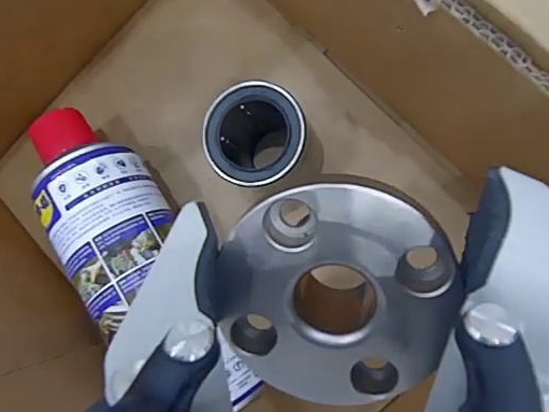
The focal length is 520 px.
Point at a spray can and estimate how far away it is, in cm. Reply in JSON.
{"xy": [104, 216], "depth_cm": 26.4}
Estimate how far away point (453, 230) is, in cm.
29.9
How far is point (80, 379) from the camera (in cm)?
26.6
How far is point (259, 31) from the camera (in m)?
0.329
